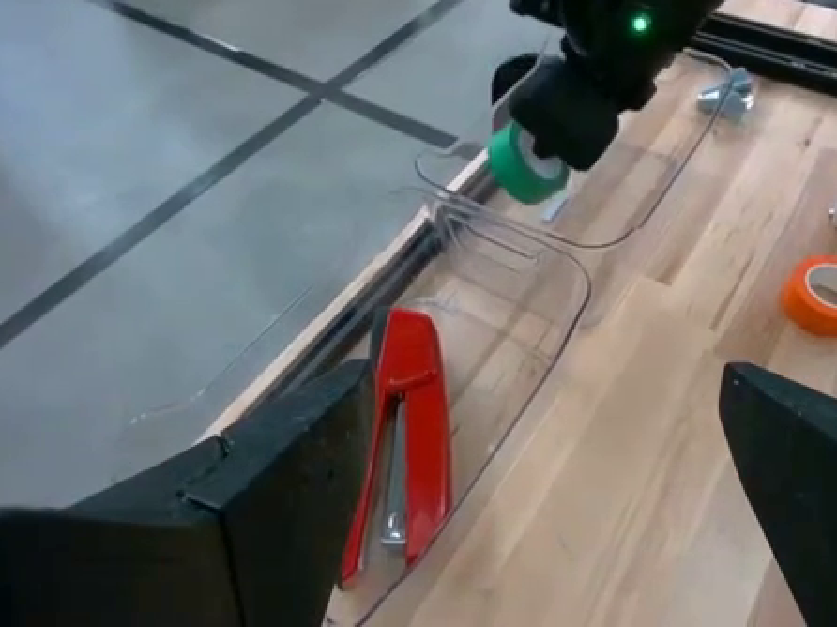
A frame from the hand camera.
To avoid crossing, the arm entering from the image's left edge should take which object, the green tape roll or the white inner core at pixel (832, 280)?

The green tape roll.

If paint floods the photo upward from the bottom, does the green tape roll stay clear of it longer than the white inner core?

Yes.

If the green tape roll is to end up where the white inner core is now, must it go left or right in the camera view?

Right.

